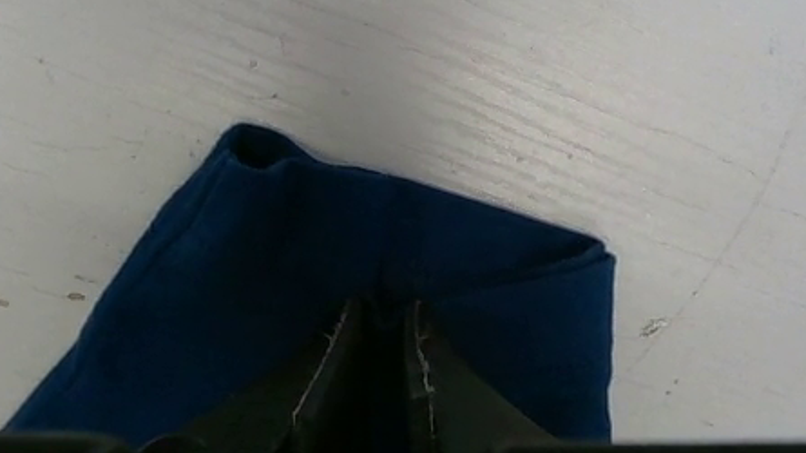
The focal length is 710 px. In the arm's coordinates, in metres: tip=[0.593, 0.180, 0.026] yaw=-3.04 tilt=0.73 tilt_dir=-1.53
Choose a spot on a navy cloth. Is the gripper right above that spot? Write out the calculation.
Navy cloth: pixel (252, 260)
Spot straight below the gripper: (381, 318)
Gap right in the picture ≈ -0.027 m
Gap up in the picture ≈ 0.013 m
Picture right, in the arm's axes = (cos(yaw), sin(yaw)) = (cos(-3.04), sin(-3.04)) = (-0.995, -0.101)
Picture up, in the arm's axes = (-sin(yaw), cos(yaw)) = (0.101, -0.995)
Move = gap right × picture right + gap up × picture up = -0.027 × (-0.995, -0.101) + 0.013 × (0.101, -0.995) = (0.028, -0.010) m
Goal = tip + move = (0.593, 0.180) + (0.028, -0.010) = (0.621, 0.170) m
Distance to move = √(0.028² + (-0.010)²) = 0.030 m
Lined up (within 0.02 m)? 0.030 ≥ 0.02, so no
